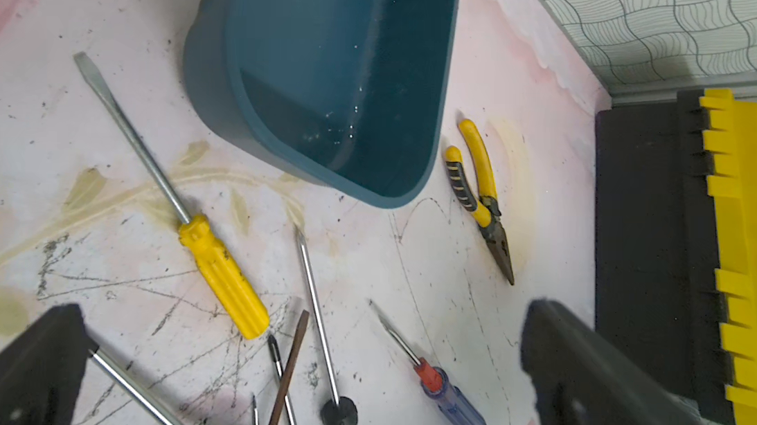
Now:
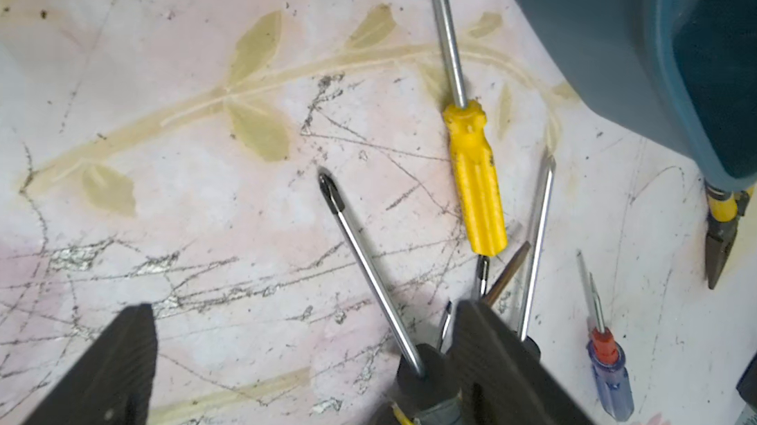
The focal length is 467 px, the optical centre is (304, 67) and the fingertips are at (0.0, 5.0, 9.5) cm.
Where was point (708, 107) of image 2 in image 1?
[417, 149]
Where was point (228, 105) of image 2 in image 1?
out of view
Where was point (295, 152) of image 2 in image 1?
[36, 317]
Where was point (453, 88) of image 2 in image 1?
[177, 211]
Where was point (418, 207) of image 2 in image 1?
[186, 320]
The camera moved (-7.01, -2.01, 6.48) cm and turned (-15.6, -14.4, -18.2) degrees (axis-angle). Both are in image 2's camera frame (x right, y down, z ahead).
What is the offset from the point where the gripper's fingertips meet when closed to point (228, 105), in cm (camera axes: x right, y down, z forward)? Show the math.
In image 1: out of view, so can't triangulate
Depth ≈ 15.0 cm
Right of the camera = (x − centre x) × depth ÷ focal length = (228 − 304) × 15.0 ÷ 467 = -2.4 cm
Down from the camera = (y − centre y) × depth ÷ focal length = (105 − 67) × 15.0 ÷ 467 = 1.2 cm
From the fingertips = (right, down, depth) − fingertips = (-2.4, 1.2, 15.0) − (0.0, 5.0, 9.5) = (-2.4, -3.8, 5.5) cm
Between the fingers? no
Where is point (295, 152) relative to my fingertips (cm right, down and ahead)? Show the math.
In image 1: (36, 317)
Lens distortion: small
Without the rotation = (36, 317) rotated by (15.6, 14.4, 18.2) degrees = (153, 95)
Shift in x = 153 − 295 = -142 px
Pixels from centre = 153 − 304 = -151 px
Depth = (focal length × move right − pixels from centre × move ahead) ÷ shift = (467 × (-7.01) − (-151) × 6.48) ÷ (-142) = (-3273.67 − (-978.48)) ÷ (-142) = -2295.19 ÷ (-142) = 16.2 cm
Right of the camera ≈ -0.3 cm
Down from the camera ≈ 2.7 cm
From the fingertips = (right, down, depth) − fingertips = (-0.3, 2.7, 16.2) − (0.0, 5.0, 9.5) = (-0.3, -2.3, 6.7) cm
Between the fingers? no
